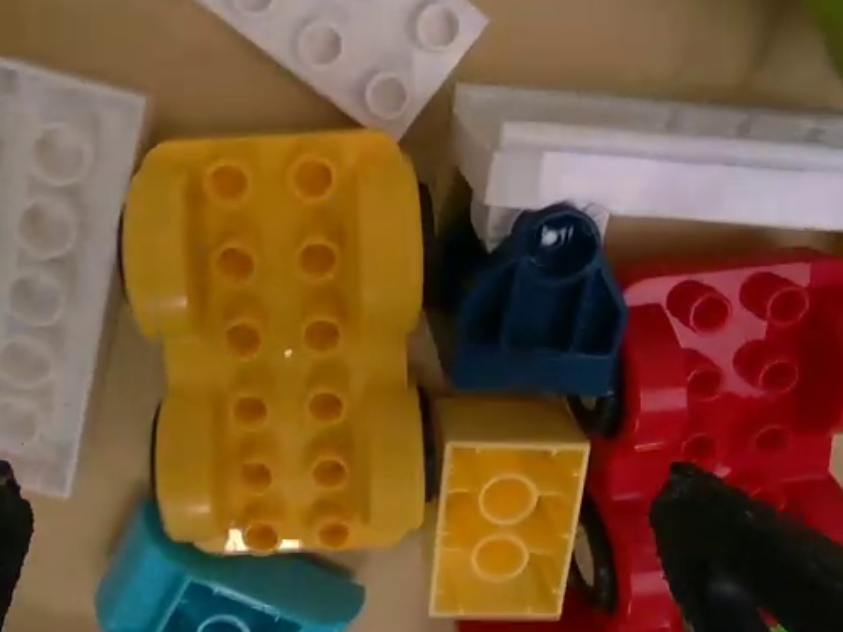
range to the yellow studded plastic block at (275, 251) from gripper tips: 5.6 cm
